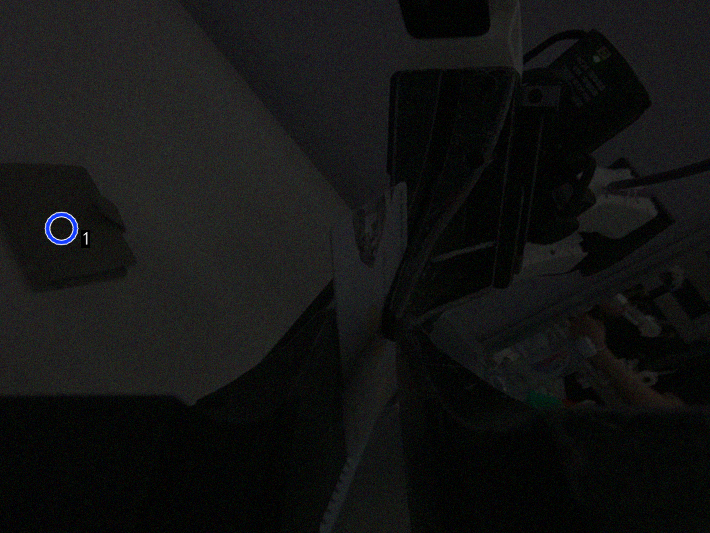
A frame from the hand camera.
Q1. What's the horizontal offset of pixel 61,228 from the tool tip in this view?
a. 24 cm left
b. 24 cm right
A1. a

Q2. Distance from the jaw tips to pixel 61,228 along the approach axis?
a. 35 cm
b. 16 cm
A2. b

